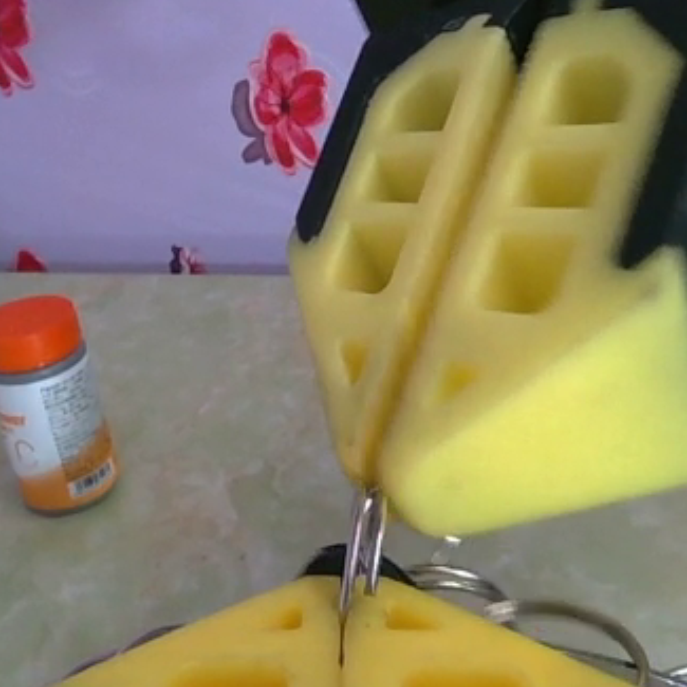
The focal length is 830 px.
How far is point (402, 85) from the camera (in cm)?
11.8
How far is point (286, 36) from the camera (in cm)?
68.0
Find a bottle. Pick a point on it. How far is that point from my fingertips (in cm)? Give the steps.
Where the fingertips would meet: pixel (341, 570), depth ≈ 9.5 cm
Bottle: pixel (28, 341), depth ≈ 40.4 cm
Forward = object depth - fingertip depth = 40.4 - 9.5 = 30.9 cm
Right of the fingertips ≈ -14.9 cm
Down from the fingertips ≈ -1.5 cm
Straight-line distance = √(forward² + right² + down²) = √(30.9² + (-14.9)² + (-1.5)²) = 34.3 cm
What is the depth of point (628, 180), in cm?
8.8
